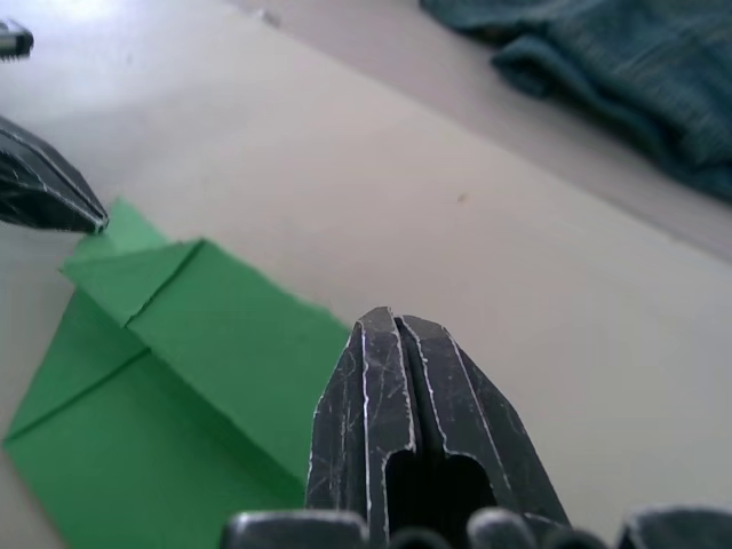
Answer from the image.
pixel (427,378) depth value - 68 millimetres
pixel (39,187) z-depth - 134 millimetres
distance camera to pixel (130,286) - 150 millimetres
